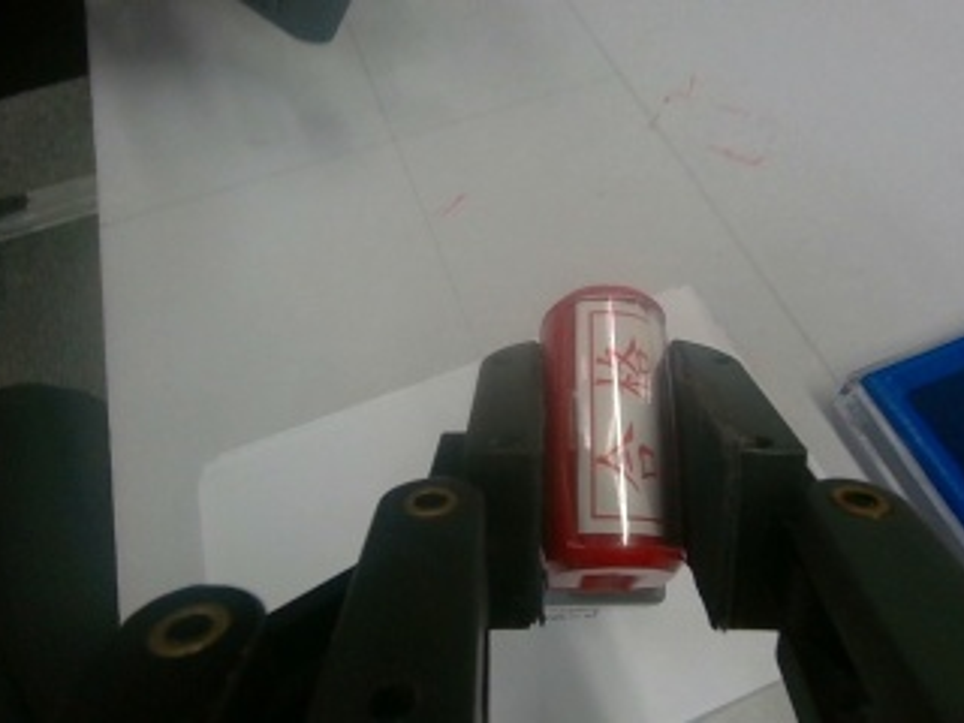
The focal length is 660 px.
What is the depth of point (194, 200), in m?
0.231
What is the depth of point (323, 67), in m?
0.266
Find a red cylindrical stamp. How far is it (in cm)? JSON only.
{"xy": [613, 552], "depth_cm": 8.4}
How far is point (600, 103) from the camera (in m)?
0.250
